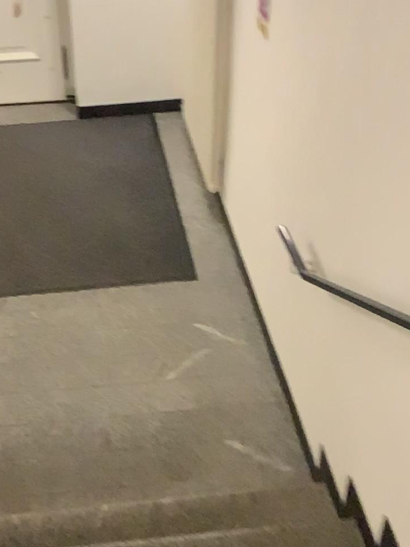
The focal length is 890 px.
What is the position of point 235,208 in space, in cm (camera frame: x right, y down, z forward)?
(16, -34, 470)

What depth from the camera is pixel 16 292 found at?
177 inches

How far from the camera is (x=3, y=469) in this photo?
11.4ft

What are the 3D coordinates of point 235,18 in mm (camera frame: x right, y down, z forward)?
(143, -1224, 4385)

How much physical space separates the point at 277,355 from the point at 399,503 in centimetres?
141

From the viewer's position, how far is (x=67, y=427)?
373 centimetres

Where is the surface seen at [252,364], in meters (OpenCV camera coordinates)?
(0.22, 0.42, 4.11)

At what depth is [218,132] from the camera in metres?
4.95

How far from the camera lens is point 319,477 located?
3447mm

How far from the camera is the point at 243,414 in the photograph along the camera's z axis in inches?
150

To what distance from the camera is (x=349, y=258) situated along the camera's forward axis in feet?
9.29

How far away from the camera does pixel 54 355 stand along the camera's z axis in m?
4.12

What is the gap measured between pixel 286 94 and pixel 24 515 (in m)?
1.82

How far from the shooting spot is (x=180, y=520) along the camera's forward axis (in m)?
3.13
